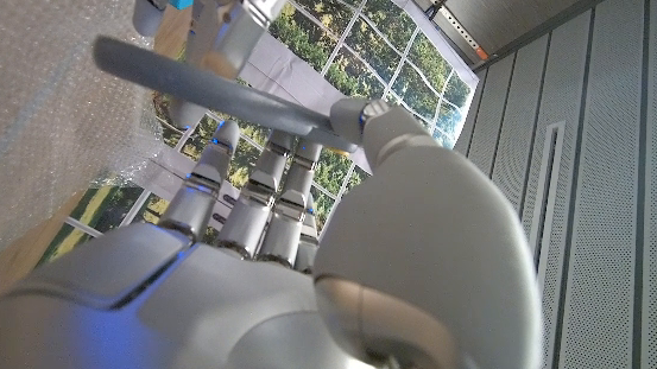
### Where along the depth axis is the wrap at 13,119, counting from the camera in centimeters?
26.9 cm

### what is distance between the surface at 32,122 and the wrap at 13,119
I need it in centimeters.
2.6 cm

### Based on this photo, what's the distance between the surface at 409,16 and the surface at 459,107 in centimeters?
33.2 cm

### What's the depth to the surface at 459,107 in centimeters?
96.8 cm

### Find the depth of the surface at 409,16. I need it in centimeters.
92.2 cm

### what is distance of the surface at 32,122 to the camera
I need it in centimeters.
29.4 cm

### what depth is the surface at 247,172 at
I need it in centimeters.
63.8 cm

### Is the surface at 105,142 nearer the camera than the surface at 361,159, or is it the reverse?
the surface at 105,142

